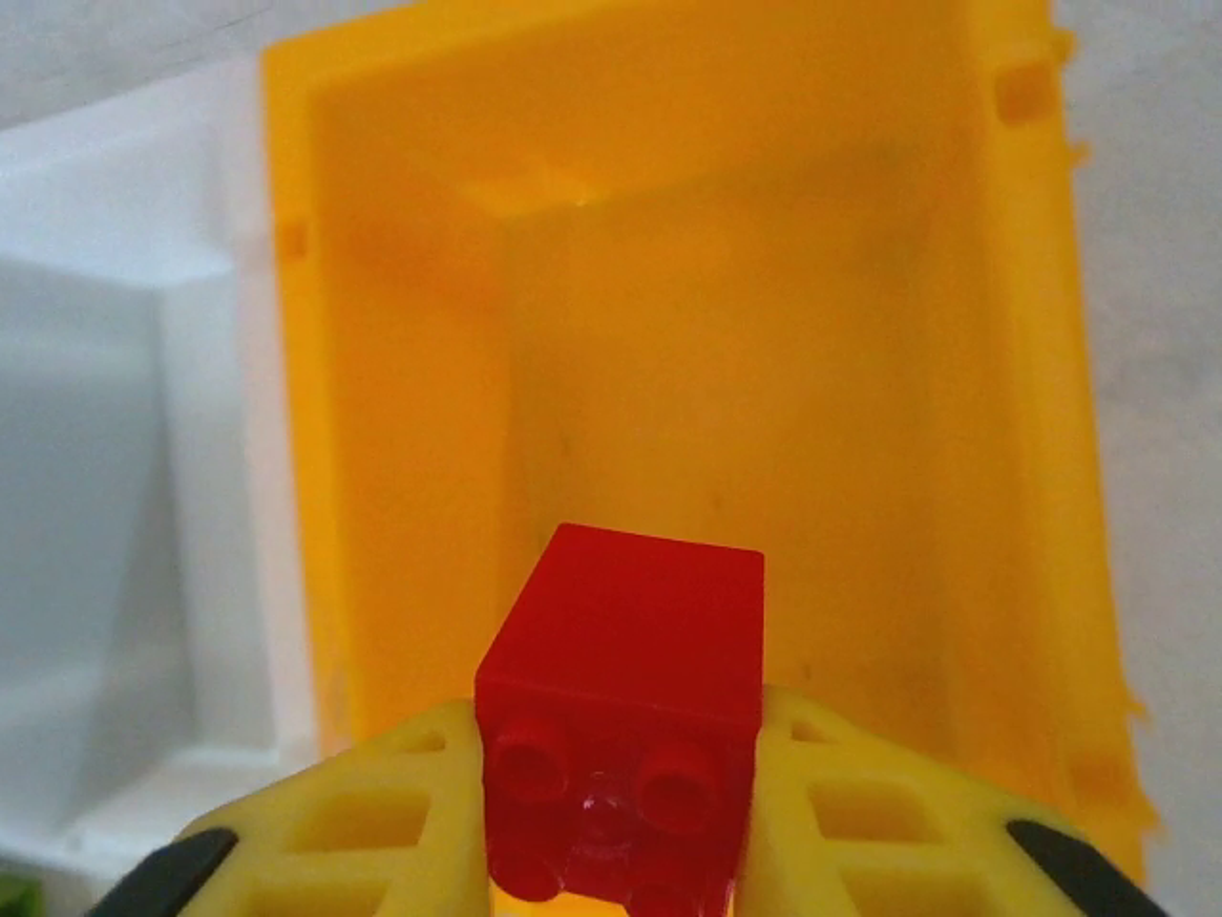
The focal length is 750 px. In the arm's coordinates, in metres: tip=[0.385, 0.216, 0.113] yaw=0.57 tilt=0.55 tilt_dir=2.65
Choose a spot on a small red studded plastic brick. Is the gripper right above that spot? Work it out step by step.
Small red studded plastic brick: pixel (621, 669)
Where the gripper would land: (614, 744)
Gap right in the picture ≈ 0.004 m
Gap up in the picture ≈ 0.013 m
Picture right, in the arm's axes = (cos(yaw), sin(yaw)) = (cos(0.57), sin(0.57)) = (0.842, 0.540)
Picture up, in the arm's axes = (-sin(yaw), cos(yaw)) = (-0.540, 0.842)
Move = gap right × picture right + gap up × picture up = 0.004 × (0.842, 0.540) + 0.013 × (-0.540, 0.842) = (-0.004, 0.013) m
Goal = tip + move = (0.385, 0.216) + (-0.004, 0.013) = (0.381, 0.229) m
Length of the move = √((-0.004)² + 0.013²) = 0.014 m
Lined up (within 0.02 m)? 0.014 < 0.02, so yes
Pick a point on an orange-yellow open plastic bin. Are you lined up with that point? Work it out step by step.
Orange-yellow open plastic bin: pixel (384, 383)
Where the gripper would land: (614, 744)
Gap right in the picture ≈ -0.056 m
Gap up in the picture ≈ 0.051 m
Picture right, in the arm's axes = (cos(yaw), sin(yaw)) = (cos(0.57), sin(0.57)) = (0.842, 0.540)
Picture up, in the arm's axes = (-sin(yaw), cos(yaw)) = (-0.540, 0.842)
Move = gap right × picture right + gap up × picture up = -0.056 × (0.842, 0.540) + 0.051 × (-0.540, 0.842) = (-0.075, 0.013) m
Goal = tip + move = (0.385, 0.216) + (-0.075, 0.013) = (0.310, 0.229) m
Length of the move = √((-0.075)² + 0.013²) = 0.076 m
Lined up (within 0.02 m)? 0.076 ≥ 0.02, so no
